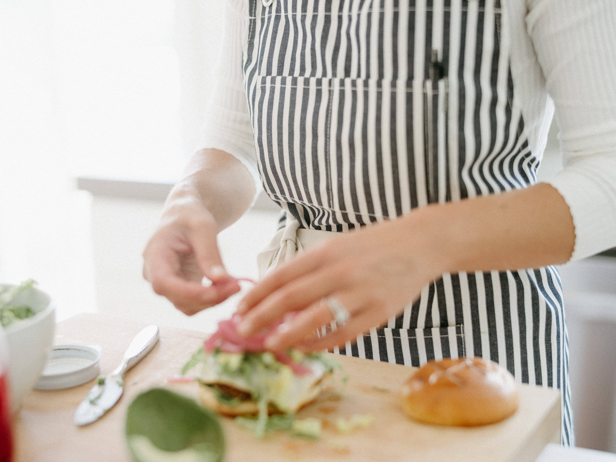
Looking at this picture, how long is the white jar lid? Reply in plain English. Looks like 6.9cm.
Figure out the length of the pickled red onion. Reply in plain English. 8.6cm.
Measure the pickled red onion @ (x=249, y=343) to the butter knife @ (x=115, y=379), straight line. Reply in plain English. The distance is about 16.0cm.
